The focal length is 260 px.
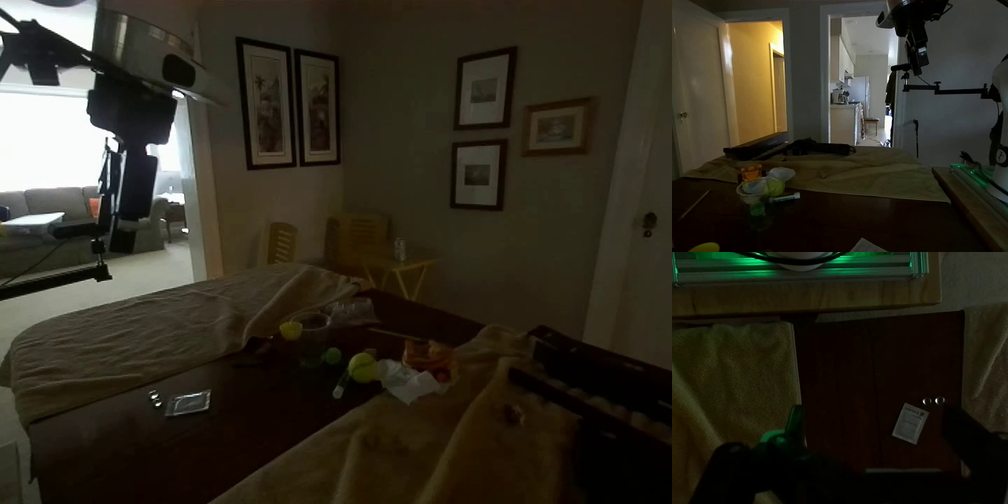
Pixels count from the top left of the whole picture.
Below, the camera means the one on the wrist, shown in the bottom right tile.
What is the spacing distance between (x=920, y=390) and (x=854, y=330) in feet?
0.635

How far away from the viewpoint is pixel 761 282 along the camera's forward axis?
48.2cm

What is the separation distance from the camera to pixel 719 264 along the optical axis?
45.9cm

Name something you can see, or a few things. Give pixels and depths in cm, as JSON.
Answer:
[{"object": "white packet", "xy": [910, 423], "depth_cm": 56.7}]

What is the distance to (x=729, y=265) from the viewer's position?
462mm

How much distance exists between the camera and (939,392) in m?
0.573

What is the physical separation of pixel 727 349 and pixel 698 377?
0.256 feet

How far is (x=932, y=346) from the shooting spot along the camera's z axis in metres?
0.564

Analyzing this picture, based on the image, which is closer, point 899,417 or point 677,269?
point 677,269

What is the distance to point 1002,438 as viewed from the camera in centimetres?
11.8

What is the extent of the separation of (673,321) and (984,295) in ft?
3.915

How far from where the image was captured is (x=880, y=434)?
0.557 m

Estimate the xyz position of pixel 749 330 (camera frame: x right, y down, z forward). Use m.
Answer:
(-0.172, -0.090, 0.482)

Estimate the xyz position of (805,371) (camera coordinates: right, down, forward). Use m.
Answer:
(-0.070, -0.014, 0.520)

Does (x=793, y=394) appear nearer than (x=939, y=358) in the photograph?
Yes

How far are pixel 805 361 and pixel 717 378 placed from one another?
0.568 feet

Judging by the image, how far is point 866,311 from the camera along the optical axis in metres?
0.545
